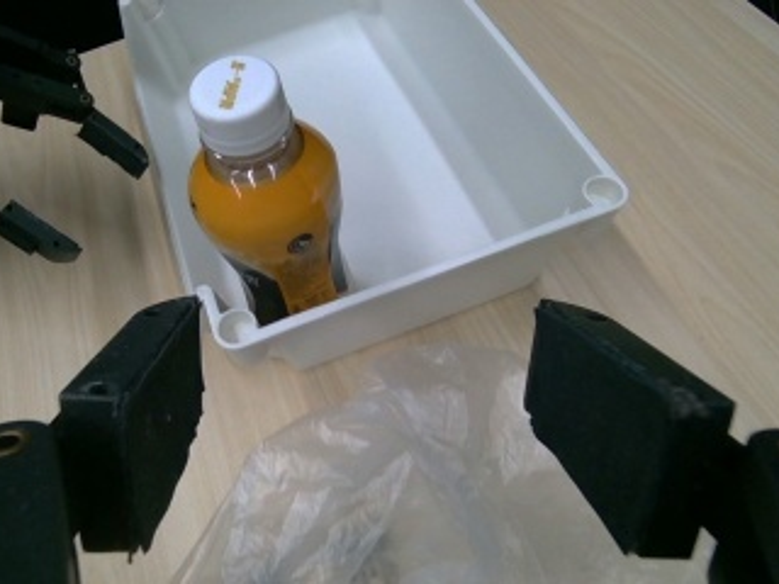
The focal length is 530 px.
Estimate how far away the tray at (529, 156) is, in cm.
30.0
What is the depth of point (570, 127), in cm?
25.4
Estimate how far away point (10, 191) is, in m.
0.391
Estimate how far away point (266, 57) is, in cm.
42.3
